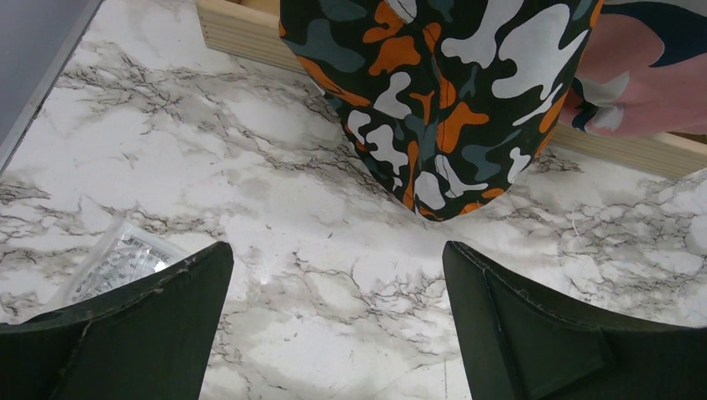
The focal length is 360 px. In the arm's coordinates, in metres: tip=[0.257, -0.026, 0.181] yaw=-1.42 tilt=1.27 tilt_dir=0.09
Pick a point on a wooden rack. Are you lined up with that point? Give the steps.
Wooden rack: at (239, 21)
Spot straight below the gripper: (307, 302)
Gap right in the picture: about -0.079 m
Gap up in the picture: about 0.247 m
Picture right, in the arm's axes = (cos(yaw), sin(yaw)) = (cos(-1.42), sin(-1.42)) = (0.150, -0.989)
Picture up, in the arm's axes = (-sin(yaw), cos(yaw)) = (0.989, 0.150)
Move = gap right * picture right + gap up * picture up = -0.079 * (0.150, -0.989) + 0.247 * (0.989, 0.150) = (0.232, 0.115) m
Target = tip + move = (0.257, -0.026) + (0.232, 0.115) = (0.489, 0.089) m
Distance to move = sqrt(0.232^2 + 0.115^2) = 0.259 m
Lined up (within 0.02 m)? 0.259 >= 0.02, so no
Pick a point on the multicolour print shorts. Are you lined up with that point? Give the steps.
Multicolour print shorts: at (443, 74)
Spot straight below the gripper: (307, 302)
Gap right in the picture: about 0.060 m
Gap up in the picture: about 0.109 m
Picture right, in the arm's axes = (cos(yaw), sin(yaw)) = (cos(-1.42), sin(-1.42)) = (0.150, -0.989)
Picture up, in the arm's axes = (-sin(yaw), cos(yaw)) = (0.989, 0.150)
Move = gap right * picture right + gap up * picture up = 0.060 * (0.150, -0.989) + 0.109 * (0.989, 0.150) = (0.117, -0.043) m
Target = tip + move = (0.257, -0.026) + (0.117, -0.043) = (0.374, -0.069) m
Distance to move = sqrt(0.117^2 + (-0.043)^2) = 0.125 m
Lined up (within 0.02 m)? 0.125 >= 0.02, so no
